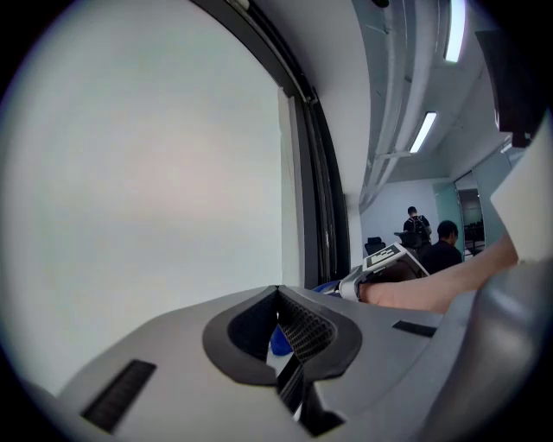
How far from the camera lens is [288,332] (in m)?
0.086

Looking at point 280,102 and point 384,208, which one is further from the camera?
point 384,208

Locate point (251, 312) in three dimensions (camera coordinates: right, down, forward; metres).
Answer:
(-0.015, 0.056, 0.070)

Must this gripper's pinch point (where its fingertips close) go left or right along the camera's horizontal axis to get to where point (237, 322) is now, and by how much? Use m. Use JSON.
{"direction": "left", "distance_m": 0.029}

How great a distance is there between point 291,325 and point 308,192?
0.319 metres

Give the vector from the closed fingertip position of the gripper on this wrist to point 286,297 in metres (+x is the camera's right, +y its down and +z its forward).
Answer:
(-0.001, 0.003, -0.021)

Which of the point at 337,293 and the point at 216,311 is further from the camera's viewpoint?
the point at 337,293

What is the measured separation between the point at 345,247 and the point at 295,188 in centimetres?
21.3

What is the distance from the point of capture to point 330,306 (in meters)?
0.067

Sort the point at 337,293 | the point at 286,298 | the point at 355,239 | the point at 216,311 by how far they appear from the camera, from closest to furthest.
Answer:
the point at 216,311
the point at 286,298
the point at 337,293
the point at 355,239

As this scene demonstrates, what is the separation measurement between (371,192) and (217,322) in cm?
324.1

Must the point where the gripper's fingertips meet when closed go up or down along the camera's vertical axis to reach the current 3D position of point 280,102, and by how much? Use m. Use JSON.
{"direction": "up", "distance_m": 0.462}

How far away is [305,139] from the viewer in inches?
14.38

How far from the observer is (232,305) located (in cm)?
7.1

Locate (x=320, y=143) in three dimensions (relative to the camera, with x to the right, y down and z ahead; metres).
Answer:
(0.133, -0.241, 0.354)

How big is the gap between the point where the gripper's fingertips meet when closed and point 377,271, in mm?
131

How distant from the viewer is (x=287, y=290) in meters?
0.096

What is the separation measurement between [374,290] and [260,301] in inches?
5.43

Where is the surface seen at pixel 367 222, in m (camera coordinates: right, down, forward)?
(2.395, 0.008, 3.032)

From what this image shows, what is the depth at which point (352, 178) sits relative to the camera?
1342mm

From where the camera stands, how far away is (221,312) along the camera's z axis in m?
0.062

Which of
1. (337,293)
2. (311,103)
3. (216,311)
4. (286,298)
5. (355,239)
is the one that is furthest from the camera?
(355,239)

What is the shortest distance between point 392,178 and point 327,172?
401.9 cm

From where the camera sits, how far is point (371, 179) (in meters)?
1.801

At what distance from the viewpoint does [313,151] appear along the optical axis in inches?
14.03

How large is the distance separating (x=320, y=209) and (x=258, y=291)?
0.945 feet
